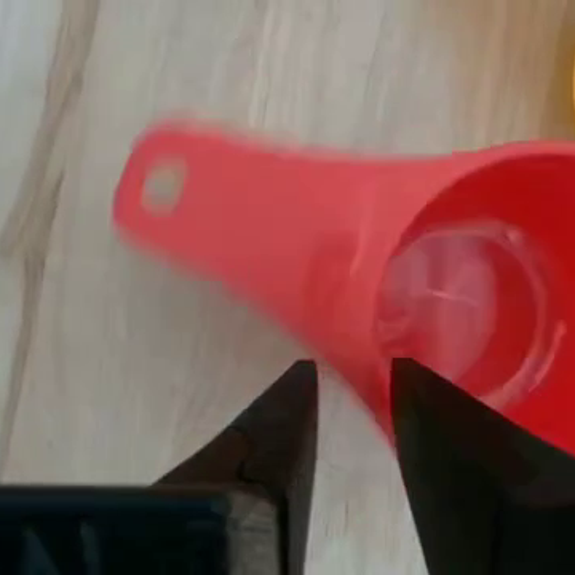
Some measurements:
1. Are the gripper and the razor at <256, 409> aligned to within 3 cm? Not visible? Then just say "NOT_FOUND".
NOT_FOUND
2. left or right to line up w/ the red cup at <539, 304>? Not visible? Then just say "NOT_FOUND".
right
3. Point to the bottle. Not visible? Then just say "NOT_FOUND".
NOT_FOUND
